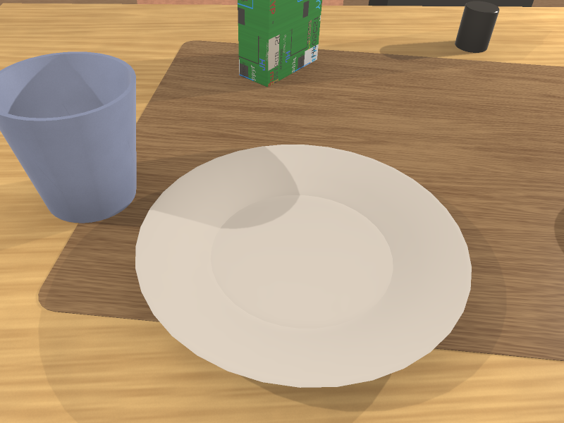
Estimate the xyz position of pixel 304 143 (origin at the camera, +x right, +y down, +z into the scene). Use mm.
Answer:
(20, -58, 430)

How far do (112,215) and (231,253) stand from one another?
94 mm

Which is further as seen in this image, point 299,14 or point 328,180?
point 299,14

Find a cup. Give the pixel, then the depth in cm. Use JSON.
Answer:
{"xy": [78, 146], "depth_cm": 29.6}

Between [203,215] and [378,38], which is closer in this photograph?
[203,215]

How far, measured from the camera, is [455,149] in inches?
16.99

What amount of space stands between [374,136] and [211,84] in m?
0.175

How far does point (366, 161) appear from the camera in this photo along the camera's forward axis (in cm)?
38.2

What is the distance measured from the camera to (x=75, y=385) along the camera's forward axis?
0.843ft

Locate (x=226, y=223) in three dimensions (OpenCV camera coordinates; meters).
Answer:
(-0.038, 0.008, 0.346)

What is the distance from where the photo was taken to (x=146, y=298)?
10.87 inches

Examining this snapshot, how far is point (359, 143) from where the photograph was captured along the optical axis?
43.3 cm

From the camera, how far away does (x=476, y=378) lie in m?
0.268

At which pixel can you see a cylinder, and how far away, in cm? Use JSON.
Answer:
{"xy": [476, 26], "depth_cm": 56.5}

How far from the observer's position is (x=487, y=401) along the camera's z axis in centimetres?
25.9

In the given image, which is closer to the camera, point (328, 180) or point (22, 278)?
point (22, 278)

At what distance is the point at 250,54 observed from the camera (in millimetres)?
493

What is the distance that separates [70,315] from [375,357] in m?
0.173

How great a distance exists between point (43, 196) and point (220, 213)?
0.386ft
